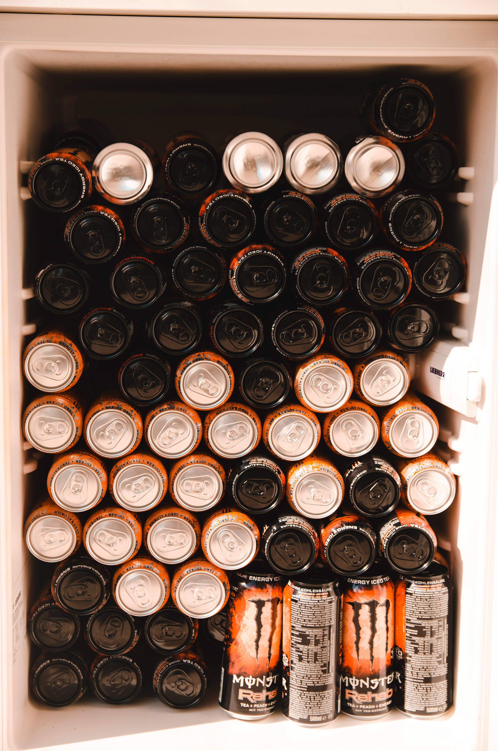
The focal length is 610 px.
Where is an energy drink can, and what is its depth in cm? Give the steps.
Pixel: (424, 641)
Opposite edges: (423, 716), (436, 553)
Apparent size = √((436 - 423)² + (716 - 553)²) = 164 px
Physical size ≈ 17.2 cm
Distance from the camera = focal length · physical size / apparent size = 610 · 17.2 / 164 = 64.0 cm
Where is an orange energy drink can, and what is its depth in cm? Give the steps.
Pixel: (253, 644)
Opposite edges: (247, 718), (259, 563)
Apparent size = √((259 - 247)² + (718 - 563)²) = 155 px
Physical size ≈ 16.1 cm
Distance from the camera = focal length · physical size / apparent size = 610 · 16.1 / 155 = 63.4 cm
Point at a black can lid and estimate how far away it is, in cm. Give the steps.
Pixel: (62, 287)
Opposite edges: (35, 287), (89, 289)
Apparent size = √((89 - 35)² + (289 - 287)²) = 54 px
Physical size ≈ 5.4 cm
Distance from the camera = focal length · physical size / apparent size = 610 · 5.4 / 54 = 61.0 cm
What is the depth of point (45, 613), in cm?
64.0
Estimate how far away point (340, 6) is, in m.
0.528
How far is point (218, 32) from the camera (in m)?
0.549
